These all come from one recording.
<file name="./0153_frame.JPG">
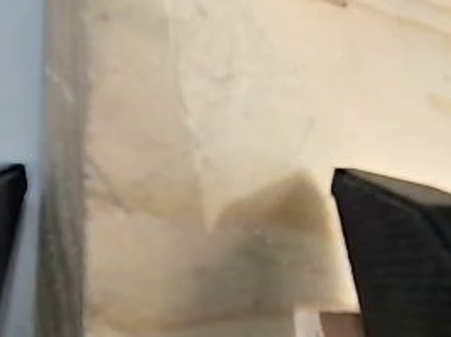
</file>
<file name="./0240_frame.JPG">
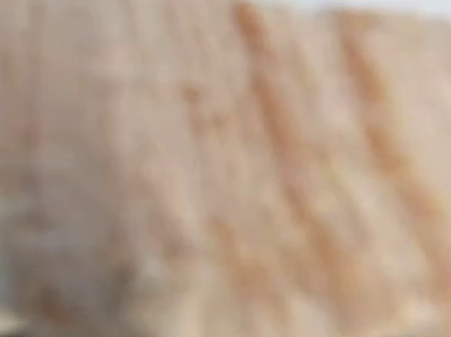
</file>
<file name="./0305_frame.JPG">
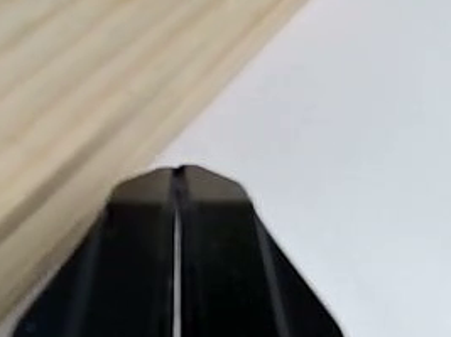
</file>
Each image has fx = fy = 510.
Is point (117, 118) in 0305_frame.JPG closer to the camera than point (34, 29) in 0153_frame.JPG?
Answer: yes
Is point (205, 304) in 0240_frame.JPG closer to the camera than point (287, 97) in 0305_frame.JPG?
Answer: yes
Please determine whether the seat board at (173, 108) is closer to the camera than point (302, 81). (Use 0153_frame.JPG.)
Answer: yes
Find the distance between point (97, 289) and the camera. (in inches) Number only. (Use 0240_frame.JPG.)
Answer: 2.2
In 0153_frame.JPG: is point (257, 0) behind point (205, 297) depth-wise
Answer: yes
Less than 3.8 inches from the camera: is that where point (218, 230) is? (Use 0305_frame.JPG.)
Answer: yes
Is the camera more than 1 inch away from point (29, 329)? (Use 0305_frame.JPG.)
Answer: yes
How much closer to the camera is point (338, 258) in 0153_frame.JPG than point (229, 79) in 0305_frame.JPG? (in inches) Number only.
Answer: 0.9
